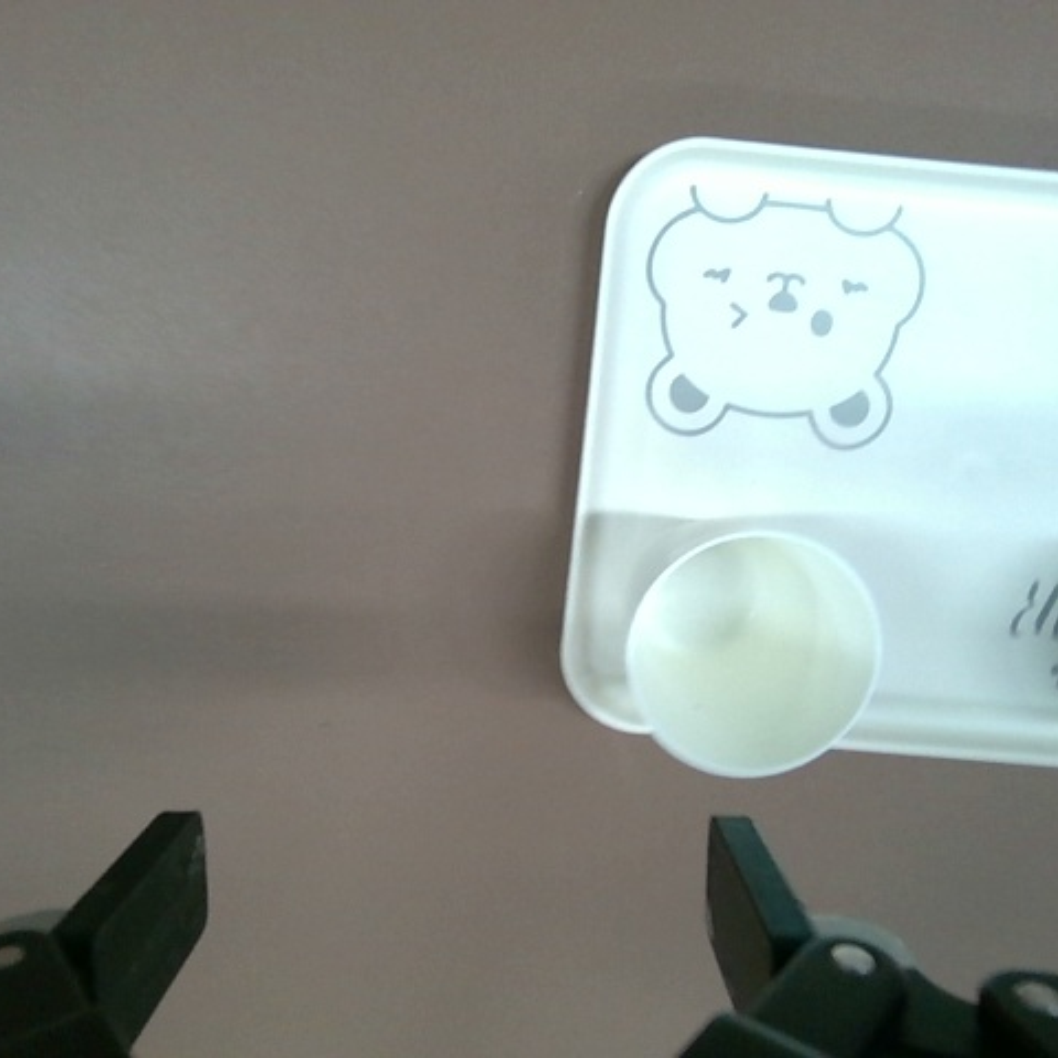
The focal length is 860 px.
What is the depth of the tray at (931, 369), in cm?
32.4
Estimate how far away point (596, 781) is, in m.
0.351
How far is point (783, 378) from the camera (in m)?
0.319
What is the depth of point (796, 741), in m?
0.269
